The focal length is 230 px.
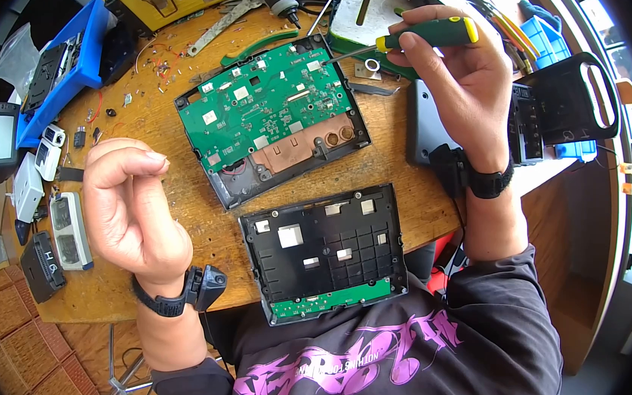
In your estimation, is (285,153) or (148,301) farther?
(285,153)

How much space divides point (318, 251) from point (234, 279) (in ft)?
0.392

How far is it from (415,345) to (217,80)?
0.394 m

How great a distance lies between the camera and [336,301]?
0.281 metres

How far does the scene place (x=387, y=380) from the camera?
0.624 feet

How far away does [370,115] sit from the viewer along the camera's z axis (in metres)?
0.277

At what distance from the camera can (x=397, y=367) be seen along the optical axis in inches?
8.10

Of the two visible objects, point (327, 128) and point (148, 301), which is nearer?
point (148, 301)

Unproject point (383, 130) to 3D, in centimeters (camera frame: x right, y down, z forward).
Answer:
(8.6, -8.5, 27.9)

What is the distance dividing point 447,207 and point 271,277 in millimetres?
260

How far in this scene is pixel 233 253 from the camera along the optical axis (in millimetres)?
277

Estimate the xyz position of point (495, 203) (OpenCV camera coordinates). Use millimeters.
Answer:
(207, 4, 209)

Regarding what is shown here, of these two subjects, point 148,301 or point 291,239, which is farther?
point 291,239

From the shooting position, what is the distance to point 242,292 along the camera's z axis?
282 mm

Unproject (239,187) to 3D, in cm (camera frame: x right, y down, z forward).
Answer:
(-9.1, -1.3, 26.7)

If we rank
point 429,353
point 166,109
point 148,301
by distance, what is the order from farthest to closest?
point 166,109 > point 429,353 > point 148,301

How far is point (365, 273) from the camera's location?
28.1 centimetres

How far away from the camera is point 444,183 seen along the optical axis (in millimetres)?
239

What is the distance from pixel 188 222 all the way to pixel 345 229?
20.1cm

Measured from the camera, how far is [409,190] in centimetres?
28.9

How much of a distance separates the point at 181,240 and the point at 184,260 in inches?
0.75

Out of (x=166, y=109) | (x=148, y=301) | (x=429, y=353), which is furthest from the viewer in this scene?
(x=166, y=109)

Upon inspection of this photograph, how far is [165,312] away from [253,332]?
0.720ft
